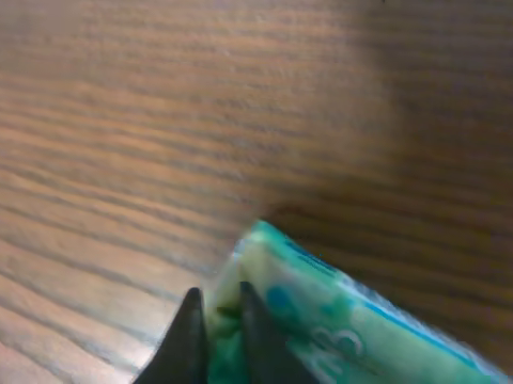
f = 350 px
Hey, is the green packet at pixel column 360, row 342 within 5.2cm of your fingertips right now? True or false?
Answer: true
